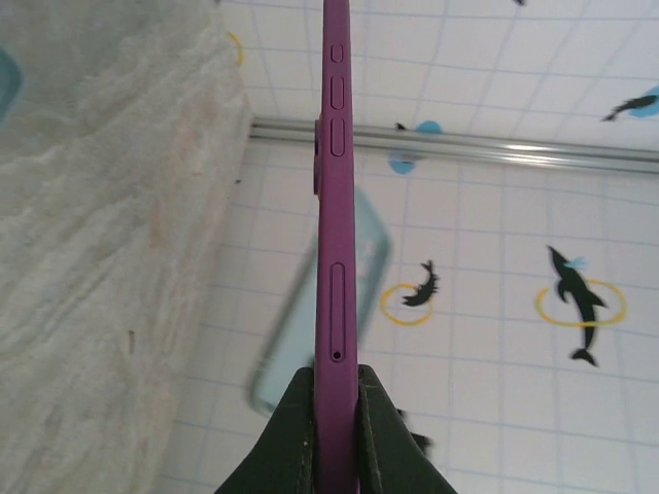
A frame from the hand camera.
> Work out how far the spot at 347,268 is from the spot at 458,413. [inches]
22.5 in
> The spot at 347,268 or the spot at 380,198: which one is farther away from the camera?
The spot at 380,198
> How far does the camera sit from the spot at 153,186 in inches?
16.0 in
> i need the depth for the spot at 458,413
[inches]
22.6 in
> Range to the spot at 153,77 in inches?
15.1 in
> what depth is the spot at 446,397 at
[inches]
22.9 in
> In three-dimensional space, how far apart are the spot at 446,397 and the spot at 153,186 in inches?
18.8 in
> How far off is the spot at 193,293 from whoever took this picture in inches?
20.9 in
